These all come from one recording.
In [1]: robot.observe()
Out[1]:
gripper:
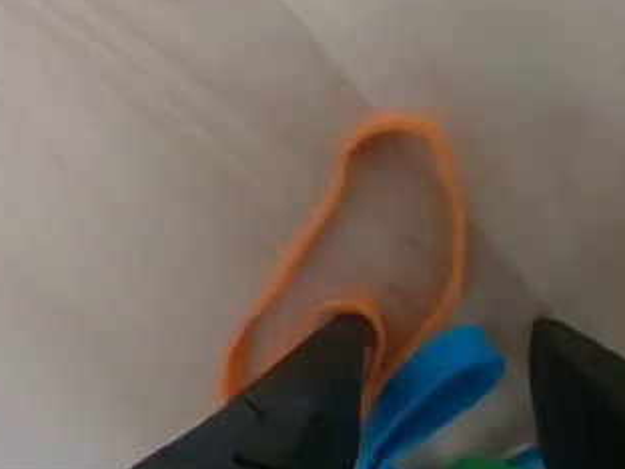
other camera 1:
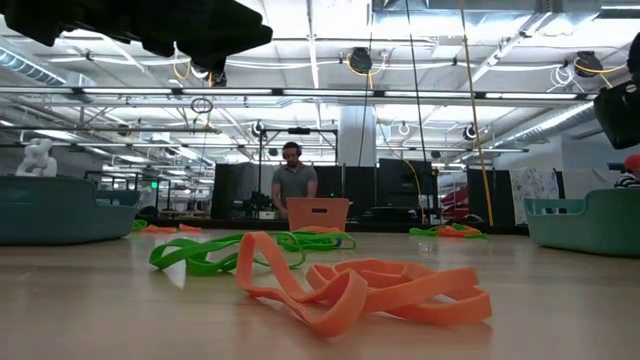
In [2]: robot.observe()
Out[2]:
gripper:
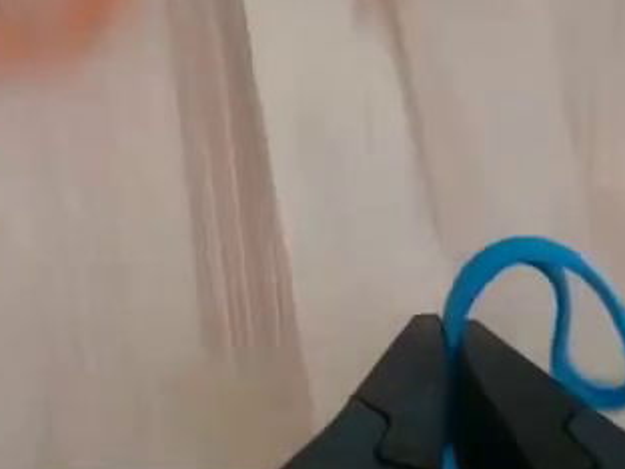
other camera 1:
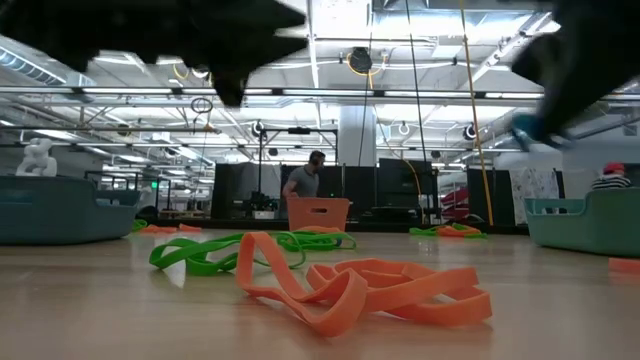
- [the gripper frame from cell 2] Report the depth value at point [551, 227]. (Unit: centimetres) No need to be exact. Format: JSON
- {"answer_cm": 19}
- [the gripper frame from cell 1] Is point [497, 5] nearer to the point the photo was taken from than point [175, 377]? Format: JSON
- {"answer": true}
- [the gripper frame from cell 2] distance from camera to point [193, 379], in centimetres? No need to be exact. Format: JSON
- {"answer_cm": 19}
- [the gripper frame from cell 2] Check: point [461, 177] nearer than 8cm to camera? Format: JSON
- {"answer": false}
